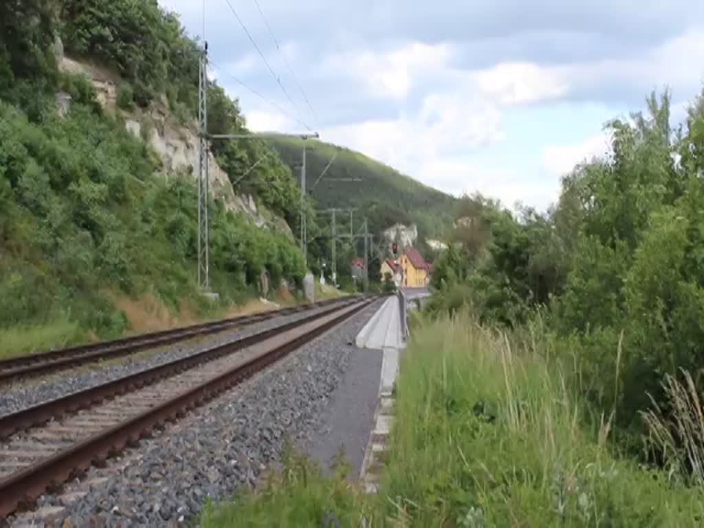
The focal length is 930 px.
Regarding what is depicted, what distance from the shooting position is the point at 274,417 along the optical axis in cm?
1216

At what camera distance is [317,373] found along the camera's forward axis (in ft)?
59.5

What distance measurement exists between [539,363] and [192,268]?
34.6 metres

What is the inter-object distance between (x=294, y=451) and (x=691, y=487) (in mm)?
2836

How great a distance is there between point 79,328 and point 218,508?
62.1 feet

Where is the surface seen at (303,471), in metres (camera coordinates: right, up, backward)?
(-0.33, -1.42, -6.39)

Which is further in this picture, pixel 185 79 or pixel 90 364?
pixel 185 79

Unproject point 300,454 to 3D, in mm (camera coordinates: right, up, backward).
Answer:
(-385, -1414, -6922)

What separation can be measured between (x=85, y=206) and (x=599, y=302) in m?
24.4

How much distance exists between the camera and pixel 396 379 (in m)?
13.5

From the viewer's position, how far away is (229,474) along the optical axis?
8688 millimetres

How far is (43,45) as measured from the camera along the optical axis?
39594mm

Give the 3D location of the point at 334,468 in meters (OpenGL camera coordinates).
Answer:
(-0.13, -1.47, -6.71)

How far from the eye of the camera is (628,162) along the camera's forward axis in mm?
10523

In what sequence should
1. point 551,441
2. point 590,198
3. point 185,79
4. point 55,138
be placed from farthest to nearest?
point 185,79, point 55,138, point 590,198, point 551,441

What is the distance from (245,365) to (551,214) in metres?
7.20

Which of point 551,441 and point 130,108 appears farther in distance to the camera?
point 130,108

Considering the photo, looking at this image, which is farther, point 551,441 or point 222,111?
point 222,111

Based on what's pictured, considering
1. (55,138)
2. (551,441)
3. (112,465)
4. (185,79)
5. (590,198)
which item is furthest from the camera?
(185,79)

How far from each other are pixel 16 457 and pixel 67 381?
21.2 feet

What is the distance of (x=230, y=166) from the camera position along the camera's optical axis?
3009 inches

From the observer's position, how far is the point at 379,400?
13820 millimetres

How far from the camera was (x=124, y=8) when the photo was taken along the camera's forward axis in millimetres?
52750
